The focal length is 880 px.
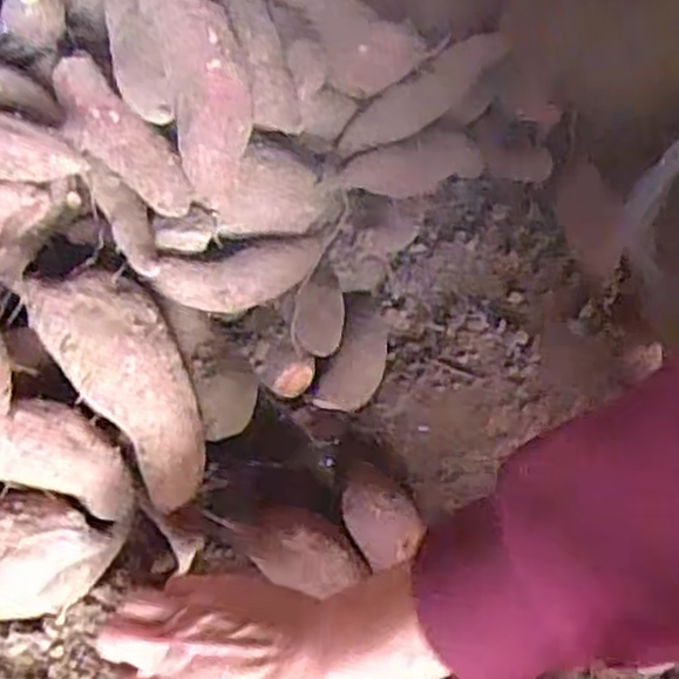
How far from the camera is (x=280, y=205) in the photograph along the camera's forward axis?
1.762 ft

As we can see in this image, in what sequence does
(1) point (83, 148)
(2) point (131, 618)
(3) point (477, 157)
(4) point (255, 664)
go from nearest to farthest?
1. (4) point (255, 664)
2. (2) point (131, 618)
3. (1) point (83, 148)
4. (3) point (477, 157)

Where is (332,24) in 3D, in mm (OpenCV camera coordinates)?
(-5, -207, 576)

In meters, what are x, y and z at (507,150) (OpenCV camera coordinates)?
(0.125, -0.141, 0.650)

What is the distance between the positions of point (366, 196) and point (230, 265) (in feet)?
0.349

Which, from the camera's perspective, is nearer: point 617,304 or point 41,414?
point 41,414

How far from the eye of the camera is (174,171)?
52.3cm

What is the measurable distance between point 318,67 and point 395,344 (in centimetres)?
18.5

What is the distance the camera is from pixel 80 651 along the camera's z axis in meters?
0.486

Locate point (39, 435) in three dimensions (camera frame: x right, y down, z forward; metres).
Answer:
(-0.154, 0.049, 0.454)

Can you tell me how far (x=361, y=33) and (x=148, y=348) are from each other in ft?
0.833

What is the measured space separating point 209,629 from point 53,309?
20.7 cm

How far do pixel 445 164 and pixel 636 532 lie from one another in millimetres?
411

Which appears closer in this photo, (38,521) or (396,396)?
(38,521)

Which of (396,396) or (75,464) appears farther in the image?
(396,396)

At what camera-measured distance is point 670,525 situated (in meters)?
0.242

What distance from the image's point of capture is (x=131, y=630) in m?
0.402

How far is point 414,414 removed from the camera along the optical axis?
0.553 meters

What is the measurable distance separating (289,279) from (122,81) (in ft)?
0.508

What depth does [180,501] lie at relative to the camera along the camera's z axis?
1.573ft

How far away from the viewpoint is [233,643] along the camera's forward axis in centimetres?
37.2

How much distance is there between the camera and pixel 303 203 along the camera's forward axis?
1.788ft

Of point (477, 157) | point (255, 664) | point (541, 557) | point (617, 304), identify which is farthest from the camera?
point (477, 157)
